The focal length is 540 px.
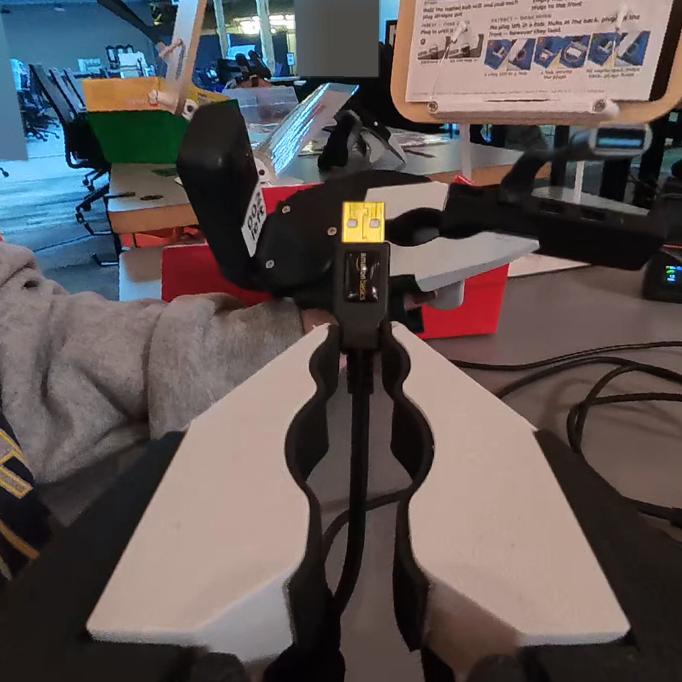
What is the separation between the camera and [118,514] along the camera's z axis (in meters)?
0.08

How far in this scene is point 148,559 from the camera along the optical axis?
2.85 inches

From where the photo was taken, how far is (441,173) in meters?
0.93

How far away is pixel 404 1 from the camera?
687 mm

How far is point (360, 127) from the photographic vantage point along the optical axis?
3.386ft

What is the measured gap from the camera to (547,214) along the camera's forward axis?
0.863 ft

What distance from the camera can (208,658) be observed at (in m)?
0.06
